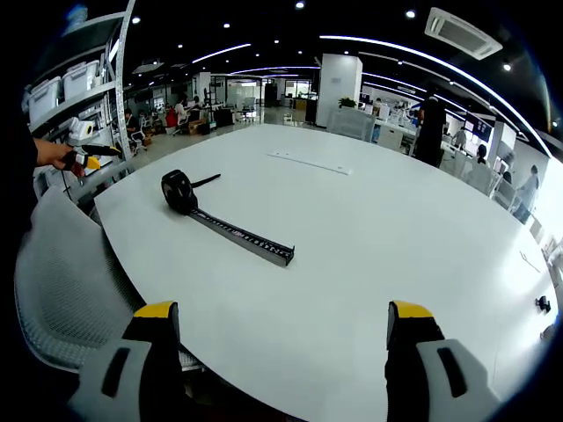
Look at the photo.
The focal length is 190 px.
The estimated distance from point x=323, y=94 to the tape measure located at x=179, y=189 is 5.6 m.
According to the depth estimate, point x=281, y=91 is 5.2 m from the camera.
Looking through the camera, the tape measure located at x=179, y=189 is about 0.3 m away.
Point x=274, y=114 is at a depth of 5.1 m.
